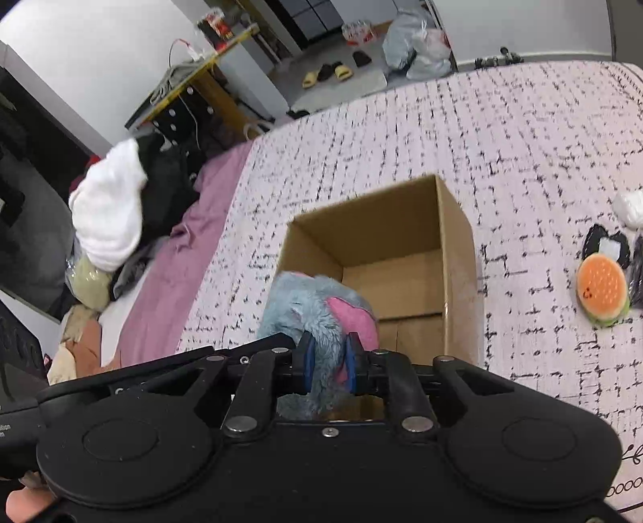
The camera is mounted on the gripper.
Seen from the camera, the point at (302, 11) lies at a depth of two hundred twenty-four centimetres.
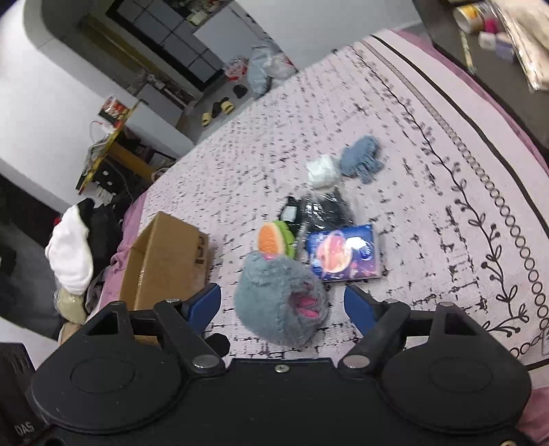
Seen from the camera, the point at (383, 190) lies at a depth of twenty-seven centimetres.
